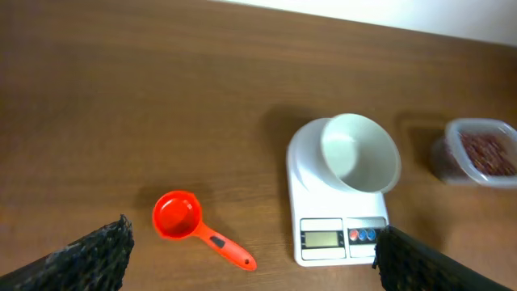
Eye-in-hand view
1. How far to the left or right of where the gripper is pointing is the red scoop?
Left: 104 mm.
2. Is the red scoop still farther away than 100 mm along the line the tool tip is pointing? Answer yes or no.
Yes.
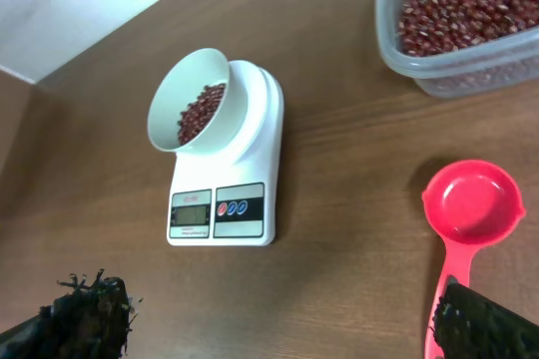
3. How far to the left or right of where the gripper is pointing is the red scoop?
Right: 131 mm.
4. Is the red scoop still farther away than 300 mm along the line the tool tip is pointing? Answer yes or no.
No.
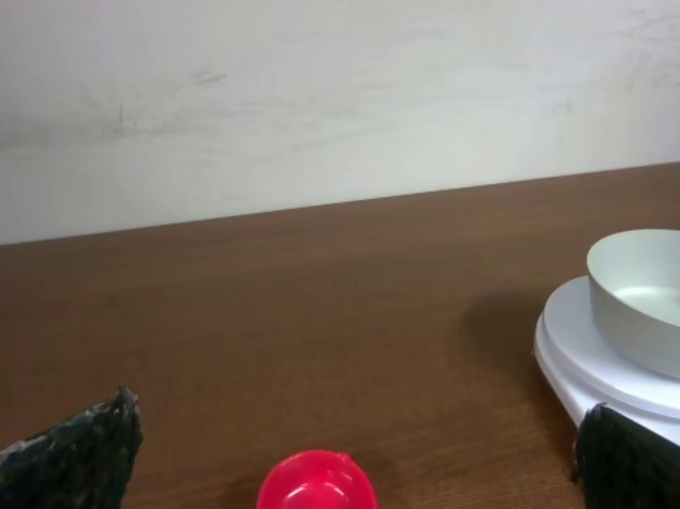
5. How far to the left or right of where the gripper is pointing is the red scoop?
Left: 27 mm.
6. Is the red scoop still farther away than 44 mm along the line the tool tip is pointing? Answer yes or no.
Yes.
